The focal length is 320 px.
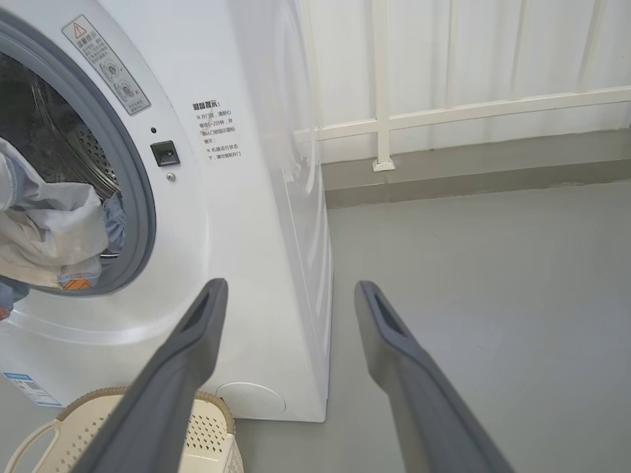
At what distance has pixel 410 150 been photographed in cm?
112.2

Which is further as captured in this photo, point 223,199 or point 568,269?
point 568,269

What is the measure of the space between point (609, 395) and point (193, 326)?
0.638 meters

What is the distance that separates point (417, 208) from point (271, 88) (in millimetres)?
795

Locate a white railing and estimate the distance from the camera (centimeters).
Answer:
(486, 105), 96.0 centimeters

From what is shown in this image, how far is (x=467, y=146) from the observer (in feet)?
3.657

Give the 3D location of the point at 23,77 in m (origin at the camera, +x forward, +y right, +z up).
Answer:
(0.471, -0.488, 0.268)

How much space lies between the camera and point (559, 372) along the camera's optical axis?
0.522 meters

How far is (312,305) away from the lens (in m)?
0.430

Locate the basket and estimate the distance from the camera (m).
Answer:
(215, 427), 0.429 m

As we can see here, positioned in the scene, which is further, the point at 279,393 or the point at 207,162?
the point at 279,393

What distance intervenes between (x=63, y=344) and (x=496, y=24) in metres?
1.196

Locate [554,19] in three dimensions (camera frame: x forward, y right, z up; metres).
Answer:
(0.861, 0.620, 0.565)

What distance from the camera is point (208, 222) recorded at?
300 millimetres

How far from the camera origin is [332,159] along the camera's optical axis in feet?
3.609

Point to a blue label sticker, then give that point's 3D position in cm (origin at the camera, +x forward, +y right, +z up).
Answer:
(28, 388), at (51.9, -52.3, -28.0)

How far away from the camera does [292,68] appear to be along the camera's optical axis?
15.07 inches

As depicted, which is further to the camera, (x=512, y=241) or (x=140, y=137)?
(x=512, y=241)

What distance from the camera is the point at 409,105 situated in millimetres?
995

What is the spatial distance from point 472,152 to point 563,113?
11.03 inches
